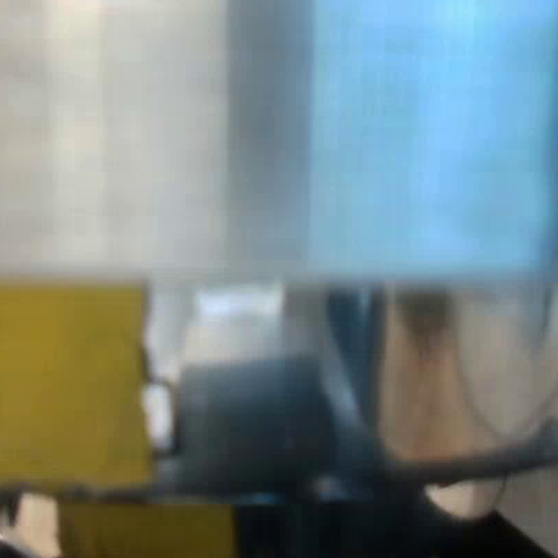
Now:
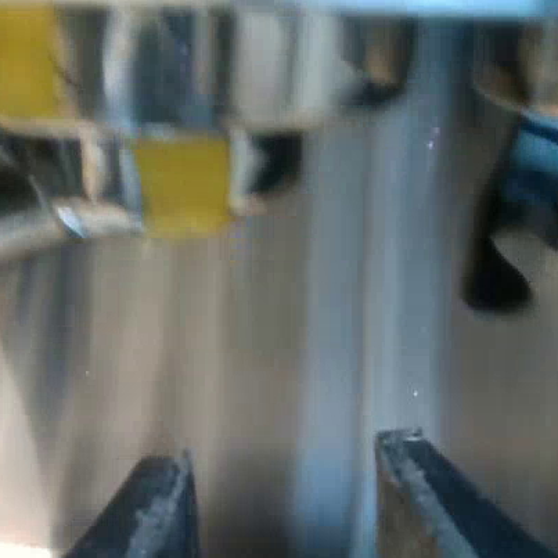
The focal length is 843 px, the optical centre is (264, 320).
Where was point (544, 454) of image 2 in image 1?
out of view
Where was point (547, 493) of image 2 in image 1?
out of view
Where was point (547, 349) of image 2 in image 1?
out of view
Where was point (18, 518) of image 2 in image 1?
out of view
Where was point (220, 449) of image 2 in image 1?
out of view
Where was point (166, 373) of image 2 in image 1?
out of view
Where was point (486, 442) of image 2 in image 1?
out of view
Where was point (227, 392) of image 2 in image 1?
out of view
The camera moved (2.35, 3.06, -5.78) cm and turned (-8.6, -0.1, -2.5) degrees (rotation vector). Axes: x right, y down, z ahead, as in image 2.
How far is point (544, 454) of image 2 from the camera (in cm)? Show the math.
Match in image 1: out of view, so can't triangulate
Depth by eye ≈ 22.7 cm
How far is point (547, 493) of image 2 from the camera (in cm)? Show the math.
Match in image 1: out of view, so can't triangulate
Depth by eye ≈ 23.2 cm
